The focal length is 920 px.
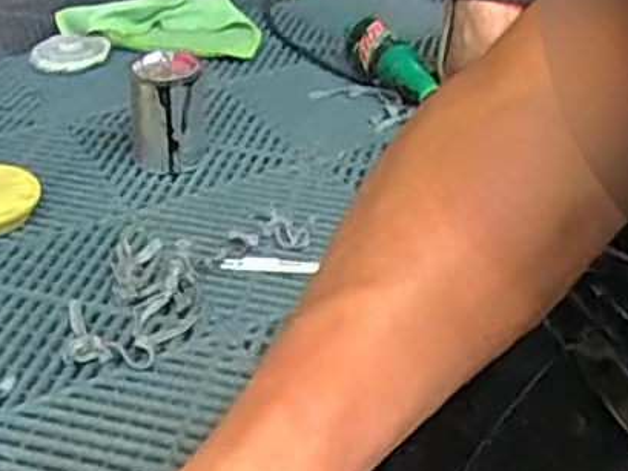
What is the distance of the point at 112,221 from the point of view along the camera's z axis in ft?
2.676

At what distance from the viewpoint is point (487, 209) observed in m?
0.314

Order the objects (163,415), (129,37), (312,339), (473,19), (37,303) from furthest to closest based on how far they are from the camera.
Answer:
(129,37) > (473,19) > (37,303) > (163,415) > (312,339)

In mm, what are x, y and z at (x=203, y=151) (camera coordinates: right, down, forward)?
(-111, -85, 911)

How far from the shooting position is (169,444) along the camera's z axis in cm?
61.3

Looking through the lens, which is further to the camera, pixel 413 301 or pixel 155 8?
pixel 155 8

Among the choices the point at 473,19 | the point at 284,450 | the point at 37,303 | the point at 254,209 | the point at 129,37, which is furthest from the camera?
the point at 129,37

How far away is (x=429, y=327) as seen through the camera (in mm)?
301

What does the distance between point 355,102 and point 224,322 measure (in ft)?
1.255

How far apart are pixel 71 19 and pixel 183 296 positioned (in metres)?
0.519

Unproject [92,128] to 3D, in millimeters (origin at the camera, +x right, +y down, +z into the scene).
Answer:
(-233, -113, 947)

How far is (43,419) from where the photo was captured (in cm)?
62.7

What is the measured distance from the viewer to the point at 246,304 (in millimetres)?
728

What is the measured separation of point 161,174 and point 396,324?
611 mm

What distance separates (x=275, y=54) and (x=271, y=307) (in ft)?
1.511

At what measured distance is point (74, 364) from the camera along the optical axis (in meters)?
0.660

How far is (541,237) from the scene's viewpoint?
12.62 inches

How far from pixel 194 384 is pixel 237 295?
3.91 inches

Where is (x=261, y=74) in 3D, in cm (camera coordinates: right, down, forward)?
(-6.1, -18.9, 106.6)

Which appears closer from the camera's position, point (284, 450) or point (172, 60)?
point (284, 450)

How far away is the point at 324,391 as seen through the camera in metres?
0.277

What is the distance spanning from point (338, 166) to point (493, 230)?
60.0cm

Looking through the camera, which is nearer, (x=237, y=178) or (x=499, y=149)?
(x=499, y=149)
